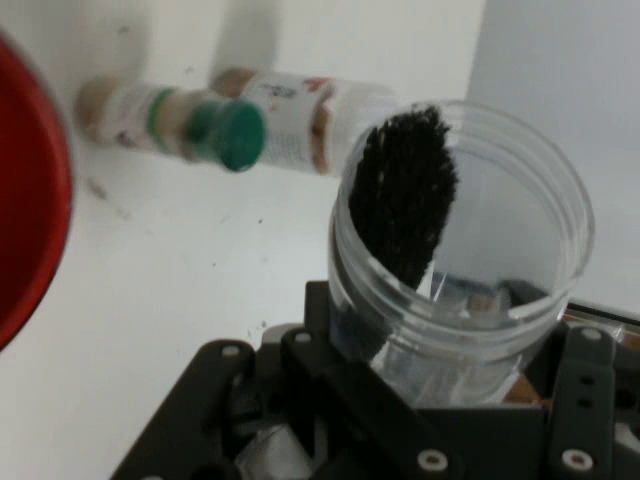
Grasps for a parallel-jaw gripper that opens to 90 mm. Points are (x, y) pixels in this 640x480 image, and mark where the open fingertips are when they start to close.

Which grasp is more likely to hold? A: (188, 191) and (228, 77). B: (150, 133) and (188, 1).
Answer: A

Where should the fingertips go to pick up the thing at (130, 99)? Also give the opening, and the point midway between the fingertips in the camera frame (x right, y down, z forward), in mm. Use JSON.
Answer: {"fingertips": [[189, 184], [206, 69]], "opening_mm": 59, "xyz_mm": [-63, -57, 311]}

